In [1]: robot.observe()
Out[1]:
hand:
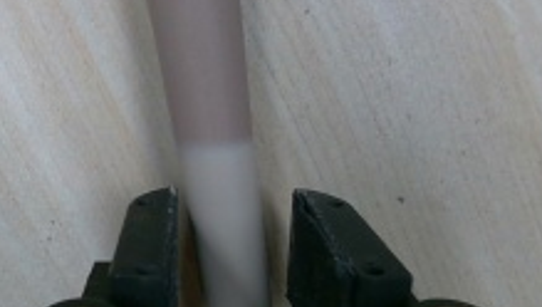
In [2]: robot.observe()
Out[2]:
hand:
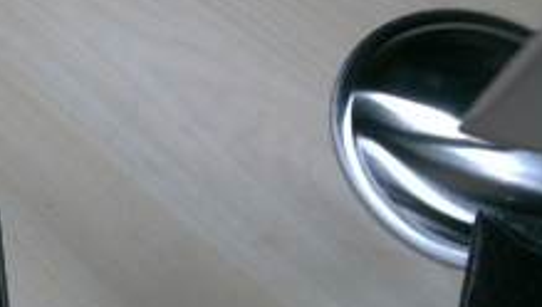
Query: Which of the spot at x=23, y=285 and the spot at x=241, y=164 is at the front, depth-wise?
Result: the spot at x=23, y=285
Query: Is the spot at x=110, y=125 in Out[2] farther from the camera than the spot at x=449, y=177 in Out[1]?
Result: yes
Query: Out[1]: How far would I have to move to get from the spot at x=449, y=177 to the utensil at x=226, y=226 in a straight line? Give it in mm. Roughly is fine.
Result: approximately 59 mm
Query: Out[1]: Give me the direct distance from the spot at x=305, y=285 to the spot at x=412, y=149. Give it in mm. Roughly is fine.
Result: approximately 48 mm
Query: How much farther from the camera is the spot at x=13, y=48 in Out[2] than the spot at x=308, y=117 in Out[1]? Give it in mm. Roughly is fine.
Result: 153 mm
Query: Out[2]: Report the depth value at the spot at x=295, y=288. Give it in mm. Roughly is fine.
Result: approximately 243 mm
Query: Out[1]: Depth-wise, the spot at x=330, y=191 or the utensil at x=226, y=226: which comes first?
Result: the utensil at x=226, y=226
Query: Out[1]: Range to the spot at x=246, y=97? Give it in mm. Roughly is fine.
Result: approximately 99 mm
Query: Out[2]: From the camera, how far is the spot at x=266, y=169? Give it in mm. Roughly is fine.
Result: approximately 266 mm
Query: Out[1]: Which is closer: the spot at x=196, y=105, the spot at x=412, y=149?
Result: the spot at x=196, y=105
